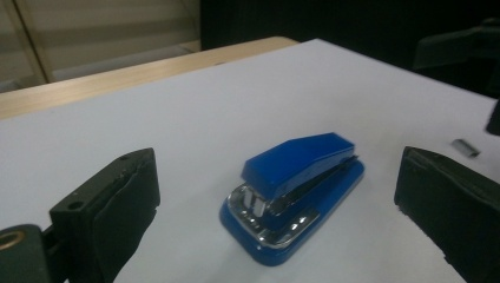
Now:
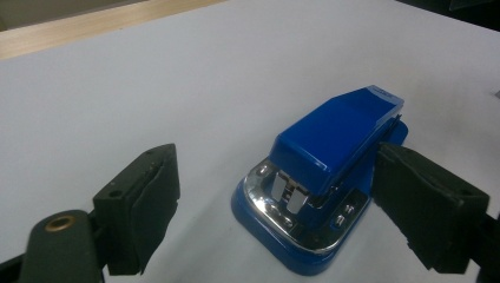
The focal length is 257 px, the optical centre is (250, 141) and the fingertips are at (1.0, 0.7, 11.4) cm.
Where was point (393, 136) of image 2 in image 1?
[351, 171]
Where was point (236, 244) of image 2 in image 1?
[219, 241]
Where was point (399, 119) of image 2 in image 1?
[356, 159]
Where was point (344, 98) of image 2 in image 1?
[301, 140]
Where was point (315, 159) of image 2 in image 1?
[266, 176]
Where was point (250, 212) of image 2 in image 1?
[230, 218]
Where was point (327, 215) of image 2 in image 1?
[285, 222]
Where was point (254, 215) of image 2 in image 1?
[232, 219]
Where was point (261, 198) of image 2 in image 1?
[238, 208]
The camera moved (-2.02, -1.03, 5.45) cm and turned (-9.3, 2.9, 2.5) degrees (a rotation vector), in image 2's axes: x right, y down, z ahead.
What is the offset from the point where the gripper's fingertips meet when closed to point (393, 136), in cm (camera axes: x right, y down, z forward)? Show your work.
Same point in image 1: (351, 171)
Lens distortion: small
With the camera's turn undone = (351, 171) rotated by (9.3, -2.9, -2.5) degrees = (336, 125)
Parallax in x = 336 − 393 = -57 px
Pixels from centre = 336 − 250 = 86 px
Depth = (focal length × move right − pixels from centre × move ahead) ÷ parallax = (257 × (-2.02) − 86 × 5.45) ÷ (-57) = (-519.14 − 468.7) ÷ (-57) = -987.84 ÷ (-57) = 17.3 cm
Right of the camera = (x − centre x) × depth ÷ focal length = (393 − 250) × 17.3 ÷ 257 = 9.6 cm
Down from the camera = (y − centre y) × depth ÷ focal length = (136 − 141) × 17.3 ÷ 257 = -0.3 cm
Offset = (right, down, depth) − fingertips = (9.6, -0.3, 17.3) − (1.0, 0.7, 11.4) = (8.6, -1.0, 5.9) cm
If I closed now, would that point be between the fingertips? no
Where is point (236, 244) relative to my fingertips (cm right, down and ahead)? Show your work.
Same point in image 1: (219, 241)
Lens distortion: small
With the camera's turn undone = (219, 241) rotated by (9.3, -2.9, -2.5) degrees = (211, 197)
Parallax in y = 197 − 244 = -47 px
Pixels from centre = 197 − 141 = 56 px
Depth = (focal length × move down − pixels from centre × move ahead) ÷ parallax = (257 × (-1.03) − 56 × 5.45) ÷ (-47) = (-264.71 − 305.2) ÷ (-47) = -569.91 ÷ (-47) = 12.1 cm
Right of the camera = (x − centre x) × depth ÷ focal length = (236 − 250) × 12.1 ÷ 257 = -0.7 cm
Down from the camera = (y − centre y) × depth ÷ focal length = (244 − 141) × 12.1 ÷ 257 = 4.8 cm
Offset = (right, down, depth) − fingertips = (-0.7, 4.8, 12.1) − (1.0, 0.7, 11.4) = (-1.7, 4.1, 0.7) cm
If I closed now, would that point be between the fingertips? no
